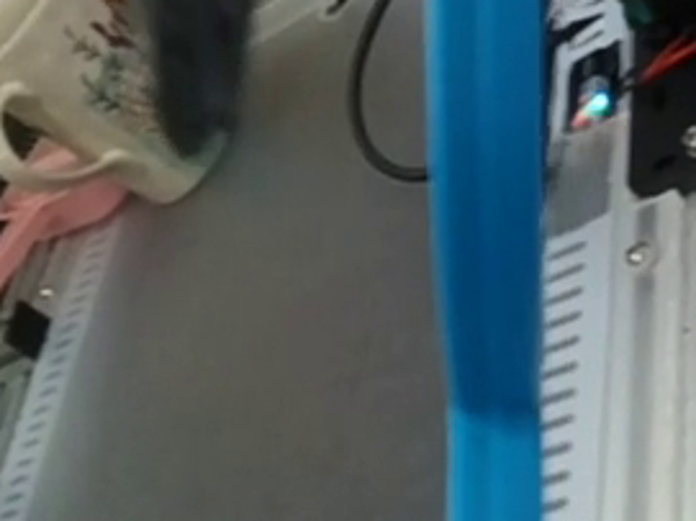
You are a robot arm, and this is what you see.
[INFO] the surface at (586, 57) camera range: 55.7 cm
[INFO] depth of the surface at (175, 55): 12.7 cm
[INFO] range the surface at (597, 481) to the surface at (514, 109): 34.0 cm
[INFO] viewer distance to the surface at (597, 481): 41.8 cm
